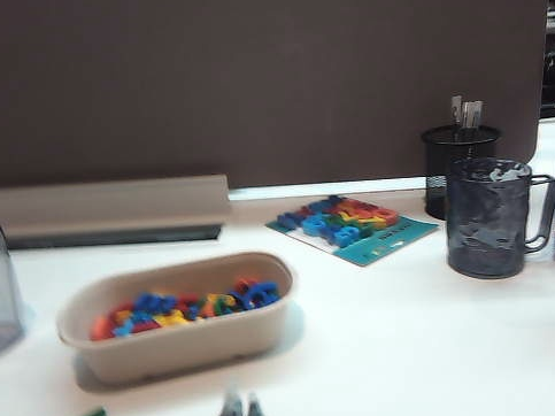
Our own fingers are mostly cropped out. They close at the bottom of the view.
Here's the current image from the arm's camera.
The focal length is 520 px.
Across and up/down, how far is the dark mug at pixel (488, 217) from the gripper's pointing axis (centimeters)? Right: 18.1 cm / down: 17.5 cm.
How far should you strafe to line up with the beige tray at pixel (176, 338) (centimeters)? Left: 8.0 cm.
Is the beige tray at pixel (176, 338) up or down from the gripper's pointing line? Down.
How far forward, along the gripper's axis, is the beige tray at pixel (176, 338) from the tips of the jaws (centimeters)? 21.4 cm.
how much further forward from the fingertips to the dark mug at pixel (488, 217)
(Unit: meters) 0.343 m.
